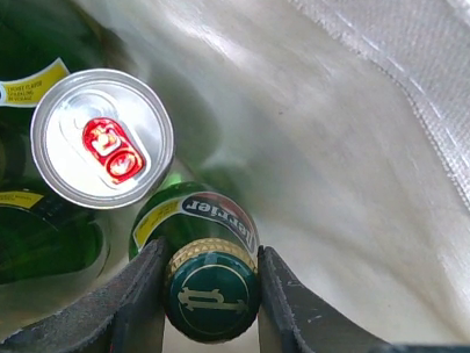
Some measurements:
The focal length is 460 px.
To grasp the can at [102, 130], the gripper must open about 5 cm.
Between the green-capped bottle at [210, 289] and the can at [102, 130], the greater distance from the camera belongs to the can.
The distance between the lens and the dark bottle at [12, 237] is 16 cm.
